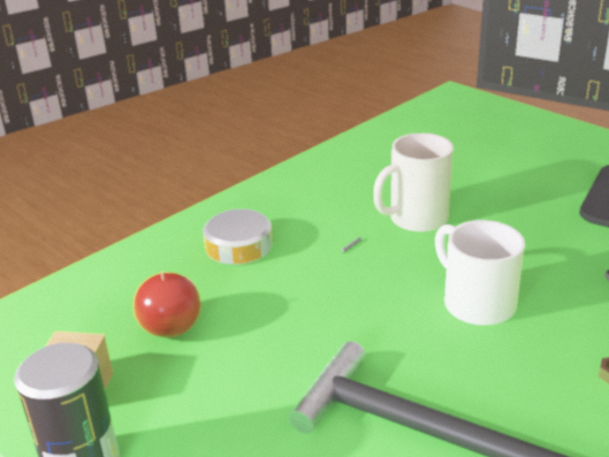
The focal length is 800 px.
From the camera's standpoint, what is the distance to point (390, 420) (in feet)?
2.455

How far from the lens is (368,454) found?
727 millimetres

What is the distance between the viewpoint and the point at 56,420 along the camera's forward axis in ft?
2.143

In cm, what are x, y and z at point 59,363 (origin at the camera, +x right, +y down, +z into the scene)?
(-20.1, 11.1, 66.7)

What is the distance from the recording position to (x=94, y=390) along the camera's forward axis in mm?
665

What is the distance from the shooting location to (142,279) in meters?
0.973

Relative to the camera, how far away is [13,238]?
235.4 cm

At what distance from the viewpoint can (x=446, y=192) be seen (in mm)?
1021

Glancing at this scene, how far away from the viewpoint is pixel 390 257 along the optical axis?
38.96 inches

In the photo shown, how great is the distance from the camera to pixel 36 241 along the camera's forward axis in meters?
2.338

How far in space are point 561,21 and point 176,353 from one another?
0.630 meters

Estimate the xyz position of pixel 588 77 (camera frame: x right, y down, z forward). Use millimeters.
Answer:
(370, -196, 1022)

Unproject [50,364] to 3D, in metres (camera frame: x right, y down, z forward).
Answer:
(-0.209, 0.111, 0.667)
